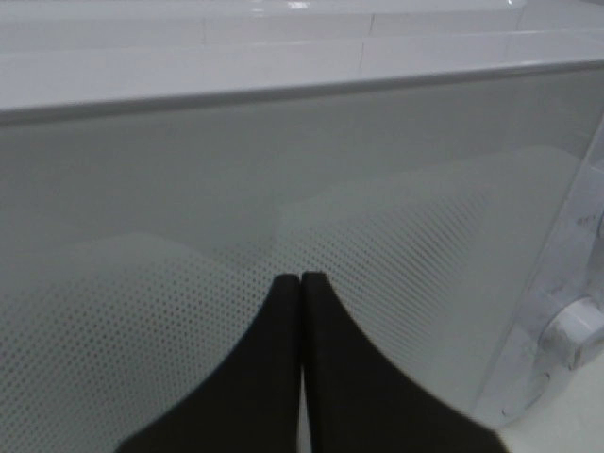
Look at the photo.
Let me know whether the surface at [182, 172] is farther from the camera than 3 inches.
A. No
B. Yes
B.
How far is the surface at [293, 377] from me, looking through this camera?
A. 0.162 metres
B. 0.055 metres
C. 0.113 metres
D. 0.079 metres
D.
